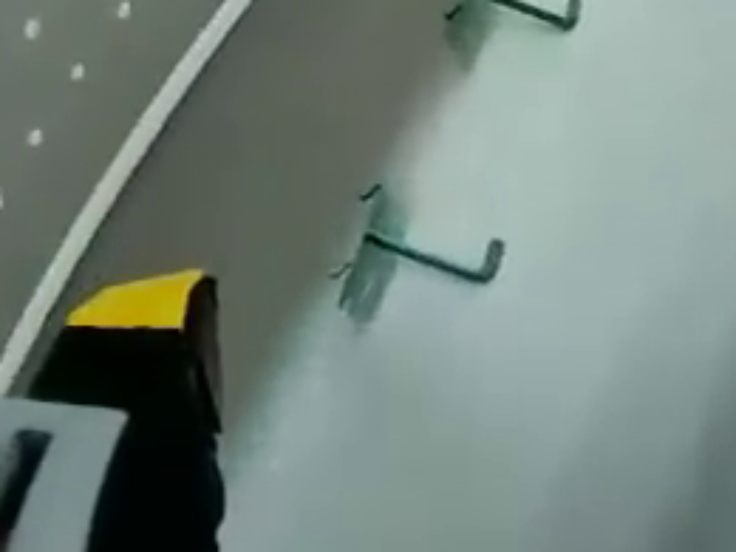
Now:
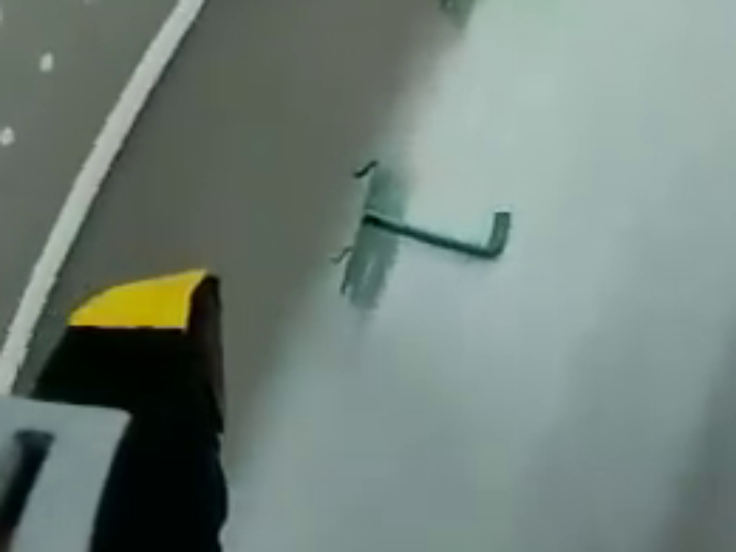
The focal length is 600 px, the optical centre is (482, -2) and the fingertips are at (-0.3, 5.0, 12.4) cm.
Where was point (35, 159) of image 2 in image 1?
[60, 162]
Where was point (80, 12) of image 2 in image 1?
[112, 28]
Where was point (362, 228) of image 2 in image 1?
[364, 246]
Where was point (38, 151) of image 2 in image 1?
[63, 155]
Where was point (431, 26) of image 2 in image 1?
[437, 70]
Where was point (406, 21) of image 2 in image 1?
[412, 64]
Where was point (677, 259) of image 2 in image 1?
[669, 287]
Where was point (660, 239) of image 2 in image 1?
[657, 269]
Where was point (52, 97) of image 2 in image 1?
[80, 105]
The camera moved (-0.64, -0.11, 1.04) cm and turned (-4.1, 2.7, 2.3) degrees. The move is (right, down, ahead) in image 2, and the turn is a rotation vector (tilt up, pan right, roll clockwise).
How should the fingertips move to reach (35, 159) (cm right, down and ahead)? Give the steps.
Match in image 1: (60, 162)
Lens distortion: too large to triangulate
Estimated depth ≈ 14.1 cm
Right of the camera ≈ -13.7 cm
Down from the camera ≈ 4.9 cm
From the fingertips = (right, down, depth) − fingertips = (-13.7, 4.9, 14.1) − (-0.3, 5.0, 12.4) = (-13.4, -0.1, 1.7) cm
Between the fingers? no
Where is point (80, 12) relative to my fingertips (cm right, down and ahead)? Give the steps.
Match in image 1: (112, 28)
Lens distortion: too large to triangulate
Estimated depth ≈ 15.0 cm
Right of the camera ≈ -12.0 cm
Down from the camera ≈ 0.4 cm
From the fingertips = (right, down, depth) − fingertips = (-12.0, 0.4, 15.0) − (-0.3, 5.0, 12.4) = (-11.7, -4.6, 2.6) cm
Between the fingers? no
